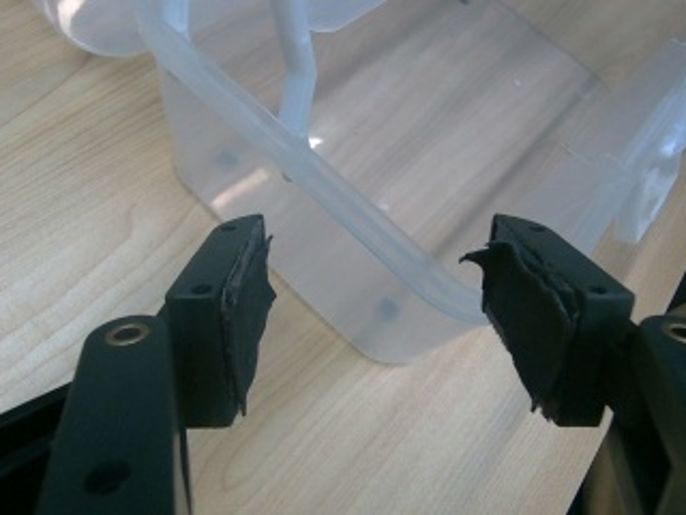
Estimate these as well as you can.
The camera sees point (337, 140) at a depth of twenty-eight centimetres.
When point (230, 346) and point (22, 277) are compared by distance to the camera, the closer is point (230, 346).
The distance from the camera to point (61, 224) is twenty-two centimetres.
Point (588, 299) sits eight centimetres from the camera.
